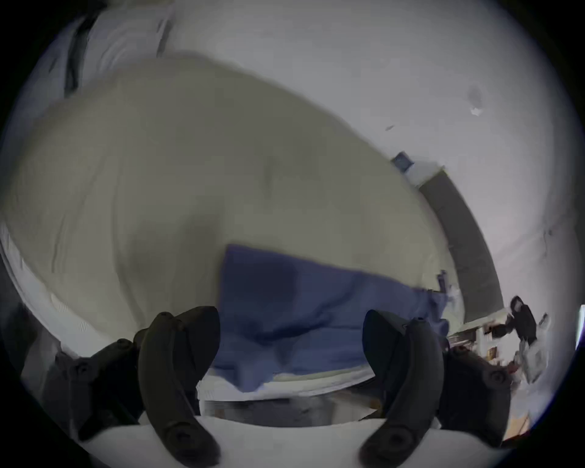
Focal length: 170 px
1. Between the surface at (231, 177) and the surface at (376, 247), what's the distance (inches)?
About 11.7 in
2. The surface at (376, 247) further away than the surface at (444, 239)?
No
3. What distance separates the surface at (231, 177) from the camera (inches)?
About 8.3 in
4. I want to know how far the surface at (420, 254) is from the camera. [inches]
About 19.7 in
